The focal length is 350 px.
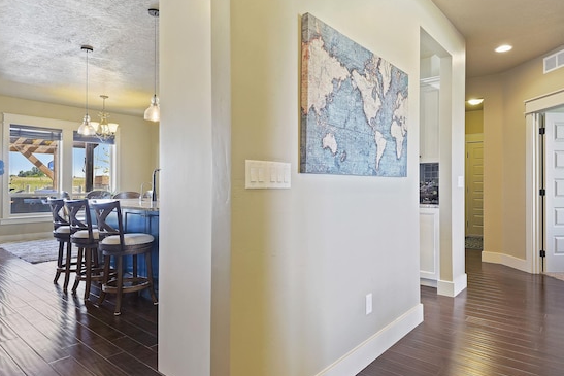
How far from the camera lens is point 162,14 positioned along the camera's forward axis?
1899mm

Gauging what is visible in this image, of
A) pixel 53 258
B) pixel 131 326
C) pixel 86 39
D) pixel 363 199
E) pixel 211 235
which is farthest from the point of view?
pixel 53 258

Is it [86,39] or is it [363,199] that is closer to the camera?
[363,199]

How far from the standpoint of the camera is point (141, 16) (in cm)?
353

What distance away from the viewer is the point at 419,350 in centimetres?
231

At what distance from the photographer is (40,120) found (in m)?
7.32

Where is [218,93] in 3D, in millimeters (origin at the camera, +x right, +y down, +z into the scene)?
(-260, -389, 1432)

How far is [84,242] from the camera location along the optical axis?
353cm

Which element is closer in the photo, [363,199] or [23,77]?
[363,199]

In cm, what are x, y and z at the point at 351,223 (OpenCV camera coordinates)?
(42, 21, 205)

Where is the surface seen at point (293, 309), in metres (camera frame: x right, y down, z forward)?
(0.06, 0.59, 1.66)

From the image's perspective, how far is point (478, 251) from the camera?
19.7 feet

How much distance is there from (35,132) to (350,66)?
7.65 m

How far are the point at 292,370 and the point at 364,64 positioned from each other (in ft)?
5.85

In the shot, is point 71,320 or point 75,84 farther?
point 75,84

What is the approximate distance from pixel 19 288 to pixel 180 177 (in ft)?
10.8

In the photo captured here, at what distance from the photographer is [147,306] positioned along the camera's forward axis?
3.25m

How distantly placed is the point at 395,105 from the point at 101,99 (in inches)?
256

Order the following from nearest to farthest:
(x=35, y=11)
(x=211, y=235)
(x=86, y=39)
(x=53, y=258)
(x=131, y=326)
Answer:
1. (x=211, y=235)
2. (x=131, y=326)
3. (x=35, y=11)
4. (x=86, y=39)
5. (x=53, y=258)

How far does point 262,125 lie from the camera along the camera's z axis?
5.02 feet

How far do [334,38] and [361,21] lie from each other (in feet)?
1.40

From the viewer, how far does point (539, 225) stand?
179 inches

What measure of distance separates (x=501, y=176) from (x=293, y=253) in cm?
482
